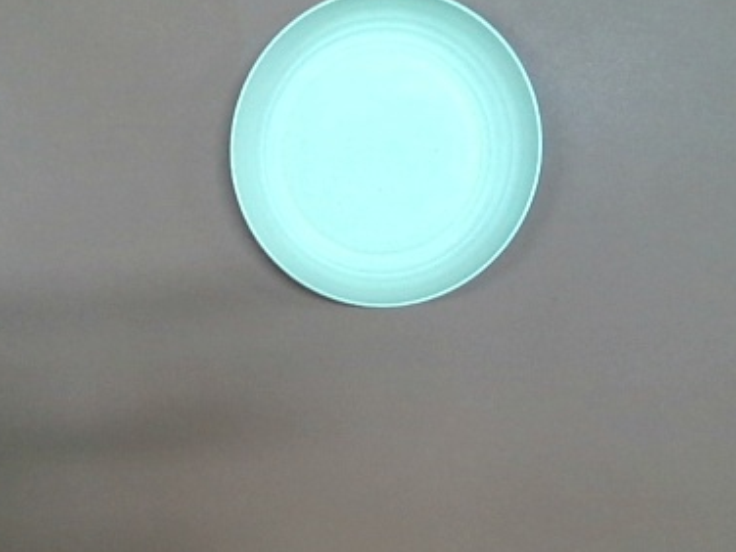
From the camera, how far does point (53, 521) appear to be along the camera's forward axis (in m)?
0.604

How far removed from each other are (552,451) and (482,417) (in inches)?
2.52

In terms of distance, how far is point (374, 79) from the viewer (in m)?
0.566

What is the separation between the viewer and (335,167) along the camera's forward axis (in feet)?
1.876

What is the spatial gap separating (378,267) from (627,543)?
31.0 cm

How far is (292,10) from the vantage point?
0.562 m

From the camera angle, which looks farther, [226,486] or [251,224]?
[226,486]

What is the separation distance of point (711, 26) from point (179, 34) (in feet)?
1.248

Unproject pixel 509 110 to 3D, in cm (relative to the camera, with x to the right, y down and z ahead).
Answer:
(10.0, -11.6, 56.3)

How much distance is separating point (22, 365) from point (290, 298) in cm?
22.5

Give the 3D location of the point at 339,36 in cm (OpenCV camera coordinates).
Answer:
(-2.1, -16.9, 55.7)

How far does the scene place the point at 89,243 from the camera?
1.892 ft

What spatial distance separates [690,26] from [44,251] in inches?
19.84

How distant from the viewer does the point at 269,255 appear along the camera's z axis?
22.22 inches

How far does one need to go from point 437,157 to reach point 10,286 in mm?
345

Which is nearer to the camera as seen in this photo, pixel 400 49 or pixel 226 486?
pixel 400 49

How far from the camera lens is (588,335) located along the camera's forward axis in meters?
0.600

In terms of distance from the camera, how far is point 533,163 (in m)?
0.560

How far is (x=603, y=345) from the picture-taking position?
0.601m

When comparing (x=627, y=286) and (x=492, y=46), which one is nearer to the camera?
(x=492, y=46)

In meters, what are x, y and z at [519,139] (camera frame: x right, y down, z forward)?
(0.107, -0.096, 0.563)
